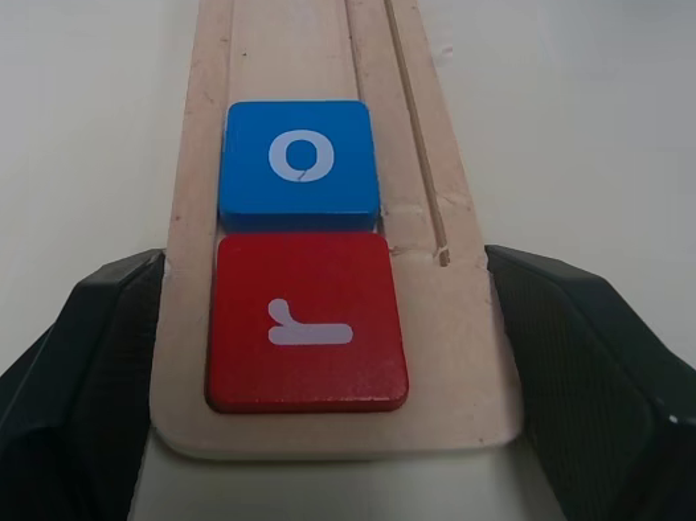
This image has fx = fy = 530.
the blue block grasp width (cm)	3.0
